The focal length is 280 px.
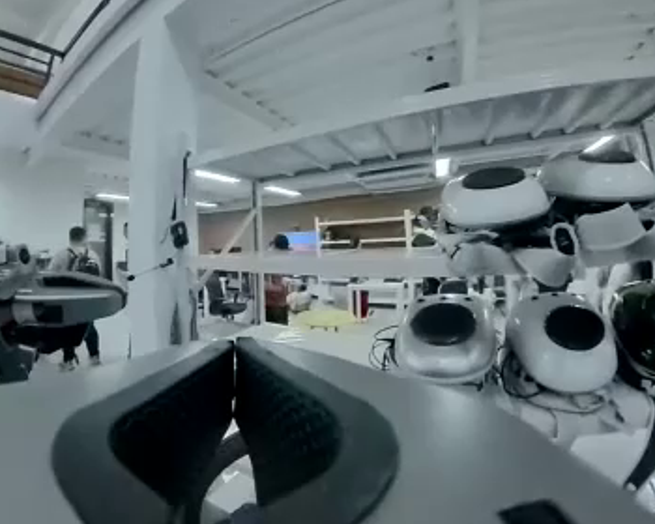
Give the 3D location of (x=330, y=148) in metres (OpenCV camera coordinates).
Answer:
(0.027, -0.444, 1.084)

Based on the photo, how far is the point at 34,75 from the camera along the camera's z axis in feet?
5.237

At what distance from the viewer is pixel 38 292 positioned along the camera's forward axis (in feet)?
0.566

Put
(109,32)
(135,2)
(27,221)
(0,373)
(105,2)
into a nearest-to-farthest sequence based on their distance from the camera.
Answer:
1. (0,373)
2. (135,2)
3. (109,32)
4. (105,2)
5. (27,221)

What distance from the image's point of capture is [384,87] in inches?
93.37

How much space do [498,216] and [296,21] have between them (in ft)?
5.473

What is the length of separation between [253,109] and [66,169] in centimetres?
311.6

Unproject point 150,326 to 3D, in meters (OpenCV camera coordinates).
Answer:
(-0.697, 0.297, 1.015)

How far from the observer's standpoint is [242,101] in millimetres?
2203

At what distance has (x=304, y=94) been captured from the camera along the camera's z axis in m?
2.357

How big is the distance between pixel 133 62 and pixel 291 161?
3.914ft

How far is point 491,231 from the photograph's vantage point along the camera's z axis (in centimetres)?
68.4

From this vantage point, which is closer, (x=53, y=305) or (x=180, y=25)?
(x=53, y=305)

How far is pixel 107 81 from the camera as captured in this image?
122.5cm

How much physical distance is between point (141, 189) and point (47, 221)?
11.361 ft

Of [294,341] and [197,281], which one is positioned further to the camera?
[294,341]

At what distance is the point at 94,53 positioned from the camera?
1159mm

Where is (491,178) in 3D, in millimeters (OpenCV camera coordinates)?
(453, -203, 744)

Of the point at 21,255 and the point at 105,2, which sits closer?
the point at 21,255

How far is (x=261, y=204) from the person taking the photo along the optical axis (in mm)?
1573

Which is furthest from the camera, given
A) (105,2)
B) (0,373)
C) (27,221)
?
(27,221)

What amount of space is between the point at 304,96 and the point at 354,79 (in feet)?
1.661

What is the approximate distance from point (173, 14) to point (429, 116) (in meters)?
1.245
